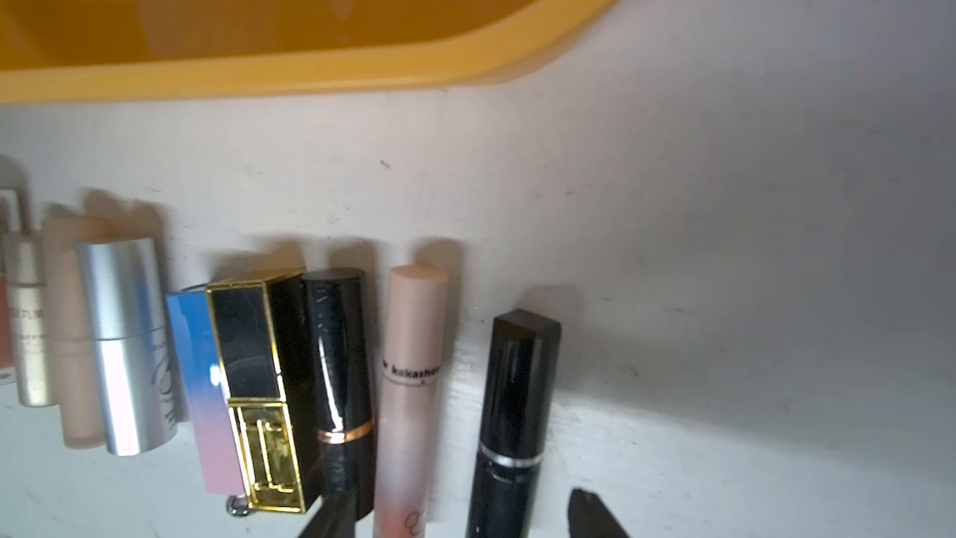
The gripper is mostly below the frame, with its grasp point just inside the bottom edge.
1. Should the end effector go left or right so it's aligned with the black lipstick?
right
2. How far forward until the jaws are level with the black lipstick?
about 0.030 meters
